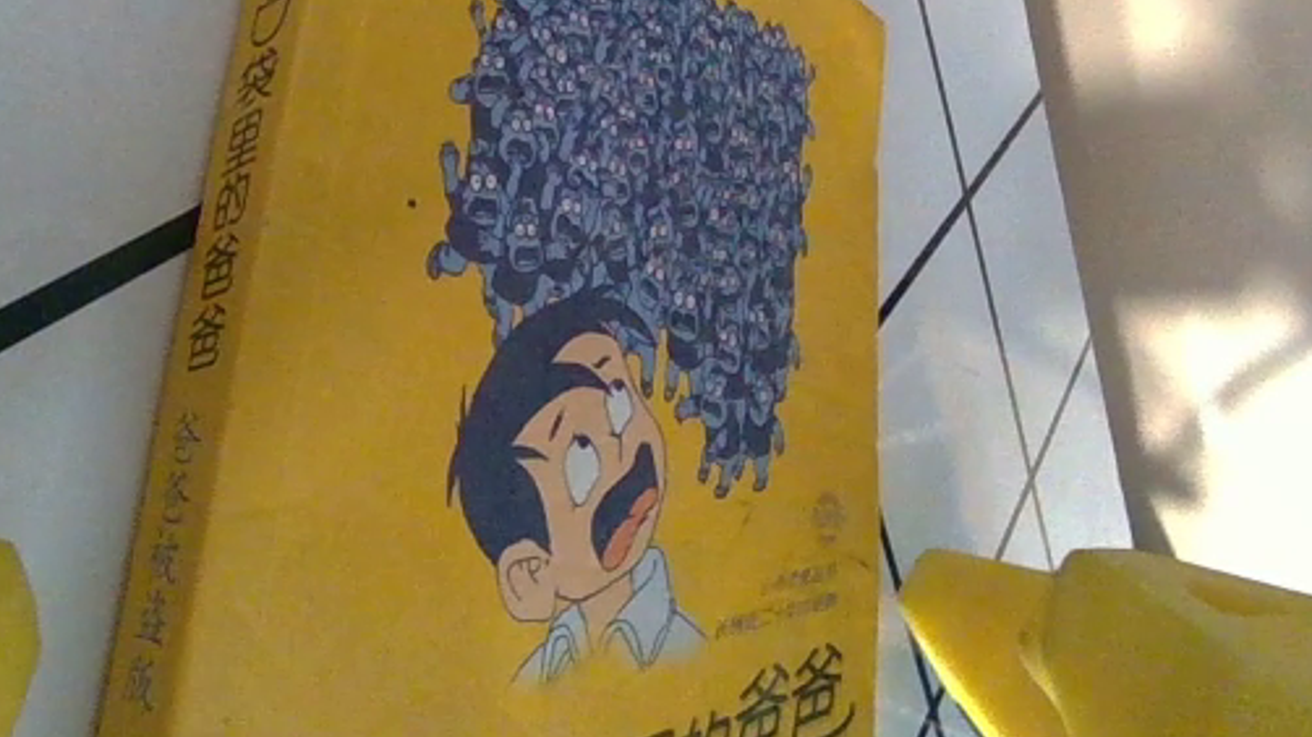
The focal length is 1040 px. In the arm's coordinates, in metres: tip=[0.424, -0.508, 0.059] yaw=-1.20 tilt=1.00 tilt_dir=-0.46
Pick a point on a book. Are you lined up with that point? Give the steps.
Book: pixel (503, 555)
Spot straight below the gripper: (336, 558)
Error right in the picture ≈ 0.027 m
Error up in the picture ≈ -0.003 m
Picture right, in the arm's axes = (cos(yaw), sin(yaw)) = (cos(-1.20), sin(-1.20)) = (0.362, -0.932)
Picture up, in the arm's axes = (-sin(yaw), cos(yaw)) = (0.932, 0.362)
Move = error right × picture right + error up × picture up = 0.027 × (0.362, -0.932) + (-0.003) × (0.932, 0.362) = (0.007, -0.026) m
Goal = tip + move = (0.424, -0.508) + (0.007, -0.026) = (0.431, -0.534) m
Length of the move = √(0.007² + (-0.026)²) = 0.027 m
Lined up (within 0.02 m)? 0.027 ≥ 0.02, so no
